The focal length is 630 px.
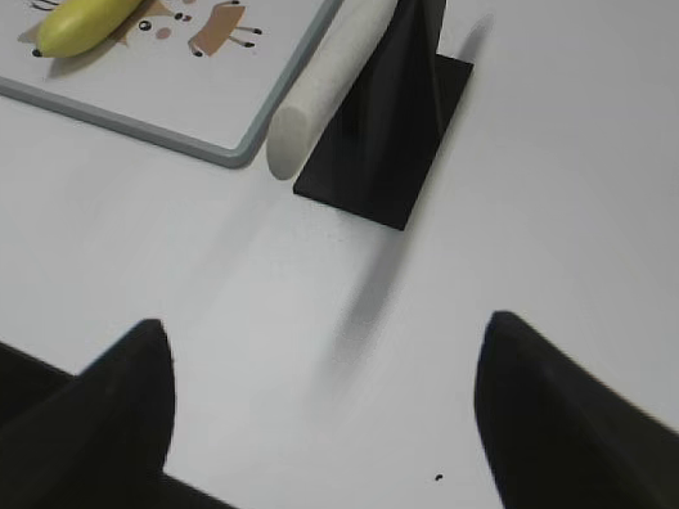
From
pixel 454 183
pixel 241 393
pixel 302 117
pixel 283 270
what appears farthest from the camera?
pixel 454 183

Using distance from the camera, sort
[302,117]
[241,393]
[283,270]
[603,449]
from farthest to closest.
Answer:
[283,270], [241,393], [302,117], [603,449]

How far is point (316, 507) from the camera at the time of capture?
1.057ft

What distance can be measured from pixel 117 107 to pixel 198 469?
0.840ft

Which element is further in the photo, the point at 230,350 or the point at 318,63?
the point at 230,350

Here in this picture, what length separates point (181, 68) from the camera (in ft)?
1.509

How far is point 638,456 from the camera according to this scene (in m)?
0.075

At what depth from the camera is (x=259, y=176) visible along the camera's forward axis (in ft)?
1.380

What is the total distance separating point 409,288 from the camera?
381 millimetres

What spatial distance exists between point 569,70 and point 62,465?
47.6 cm

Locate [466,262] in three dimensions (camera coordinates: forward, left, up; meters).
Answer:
(0.390, -0.078, -0.005)

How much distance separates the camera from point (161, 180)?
41.8cm

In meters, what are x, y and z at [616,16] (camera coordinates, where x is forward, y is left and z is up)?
(0.501, -0.220, 0.189)

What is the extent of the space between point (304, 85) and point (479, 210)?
0.616ft

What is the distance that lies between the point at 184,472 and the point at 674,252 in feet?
1.035

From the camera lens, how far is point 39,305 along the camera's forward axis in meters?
0.374

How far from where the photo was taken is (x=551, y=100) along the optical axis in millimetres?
457

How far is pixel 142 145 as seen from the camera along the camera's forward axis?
432 millimetres

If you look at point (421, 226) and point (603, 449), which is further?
point (421, 226)

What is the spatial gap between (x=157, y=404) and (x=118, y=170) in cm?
34.4

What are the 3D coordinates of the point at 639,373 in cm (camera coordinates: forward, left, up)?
(35.8, -16.7, -6.6)

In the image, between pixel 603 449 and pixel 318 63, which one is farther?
pixel 318 63

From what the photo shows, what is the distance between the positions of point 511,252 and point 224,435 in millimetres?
202
